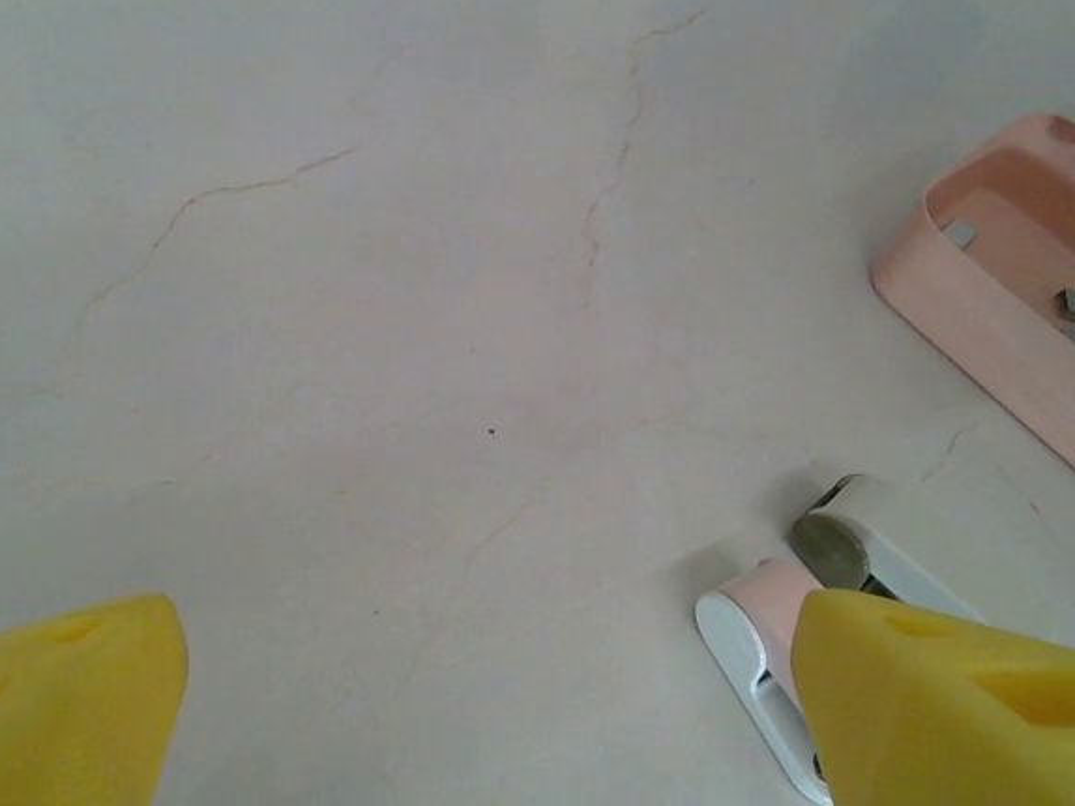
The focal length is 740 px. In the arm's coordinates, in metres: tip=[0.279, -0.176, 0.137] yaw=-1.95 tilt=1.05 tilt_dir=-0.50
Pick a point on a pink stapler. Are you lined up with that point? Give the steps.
Pink stapler: at (753, 628)
Spot straight below the gripper: (399, 743)
Offset right in the picture ≈ 0.093 m
Offset up in the picture ≈ 0.025 m
Picture right, in the arm's axes = (cos(yaw), sin(yaw)) = (cos(-1.95), sin(-1.95)) = (-0.370, -0.929)
Picture up, in the arm's axes = (-sin(yaw), cos(yaw)) = (0.929, -0.370)
Move = offset right × picture right + offset up × picture up = 0.093 × (-0.370, -0.929) + 0.025 × (0.929, -0.370) = (-0.011, -0.096) m
Target = tip + move = (0.279, -0.176) + (-0.011, -0.096) = (0.268, -0.272) m
Length of the move = √((-0.011)² + (-0.096)²) = 0.097 m
Lined up (within 0.02 m)? 0.097 ≥ 0.02, so no
